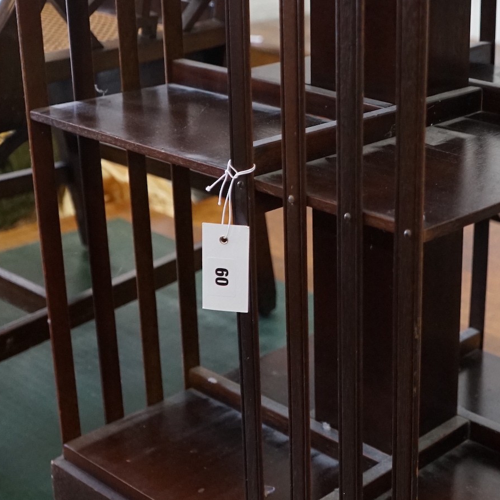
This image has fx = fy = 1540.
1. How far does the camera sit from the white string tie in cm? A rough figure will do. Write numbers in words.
one hundred fifteen centimetres
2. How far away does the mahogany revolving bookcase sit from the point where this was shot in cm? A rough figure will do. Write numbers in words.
one hundred fourteen centimetres
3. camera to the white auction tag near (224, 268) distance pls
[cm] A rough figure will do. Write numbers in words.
one hundred twelve centimetres
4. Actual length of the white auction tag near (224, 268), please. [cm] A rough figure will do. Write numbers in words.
six centimetres
